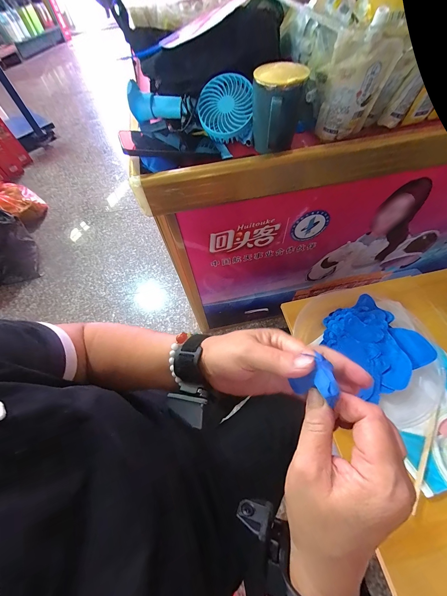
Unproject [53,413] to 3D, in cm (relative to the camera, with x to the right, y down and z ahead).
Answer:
(-13.4, 9.1, 18.3)

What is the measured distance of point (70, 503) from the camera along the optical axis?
15.9 cm

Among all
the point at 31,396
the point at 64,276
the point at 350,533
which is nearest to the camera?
the point at 350,533

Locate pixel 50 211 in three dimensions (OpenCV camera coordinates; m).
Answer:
(-0.937, -0.471, 1.253)

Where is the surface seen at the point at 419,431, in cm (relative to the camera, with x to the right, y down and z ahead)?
(30.4, 20.6, 35.8)

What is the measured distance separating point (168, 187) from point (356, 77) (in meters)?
0.316

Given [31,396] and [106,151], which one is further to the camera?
[106,151]

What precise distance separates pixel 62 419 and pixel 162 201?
0.325 meters

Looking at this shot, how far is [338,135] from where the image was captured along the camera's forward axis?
406 millimetres

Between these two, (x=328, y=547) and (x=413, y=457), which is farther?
(x=413, y=457)

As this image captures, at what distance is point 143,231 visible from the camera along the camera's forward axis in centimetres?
122.1

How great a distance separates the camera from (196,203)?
16.17 inches

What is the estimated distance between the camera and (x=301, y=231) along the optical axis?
54.5 centimetres

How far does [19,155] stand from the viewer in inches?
53.26

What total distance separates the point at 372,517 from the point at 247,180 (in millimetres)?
417

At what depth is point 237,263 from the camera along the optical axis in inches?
24.45

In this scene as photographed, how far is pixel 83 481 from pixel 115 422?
0.175 feet

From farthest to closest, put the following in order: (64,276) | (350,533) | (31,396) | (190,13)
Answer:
(64,276) > (190,13) > (31,396) > (350,533)

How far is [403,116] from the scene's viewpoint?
0.404 metres

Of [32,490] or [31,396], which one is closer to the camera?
[32,490]

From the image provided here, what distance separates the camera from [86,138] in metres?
1.621

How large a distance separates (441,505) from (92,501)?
0.453m

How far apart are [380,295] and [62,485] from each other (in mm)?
557
